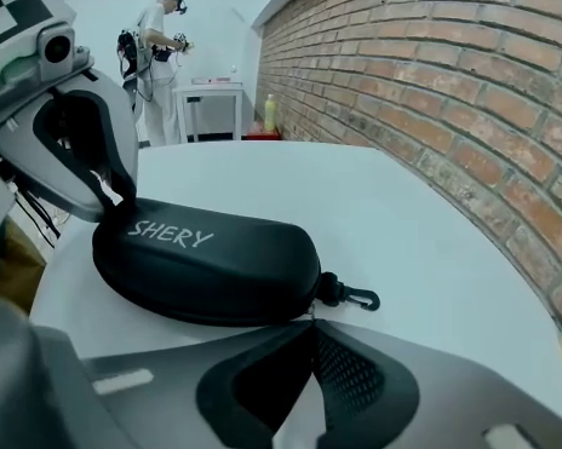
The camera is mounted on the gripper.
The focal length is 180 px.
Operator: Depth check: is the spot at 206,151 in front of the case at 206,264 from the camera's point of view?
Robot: Nope
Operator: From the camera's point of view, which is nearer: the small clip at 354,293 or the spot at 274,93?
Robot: The small clip at 354,293
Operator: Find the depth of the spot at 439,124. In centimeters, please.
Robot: 26.5 cm
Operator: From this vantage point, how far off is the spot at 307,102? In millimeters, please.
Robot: 810 mm
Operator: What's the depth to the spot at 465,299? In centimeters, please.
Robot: 12.5 cm
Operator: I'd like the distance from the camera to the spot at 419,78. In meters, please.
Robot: 0.276 m
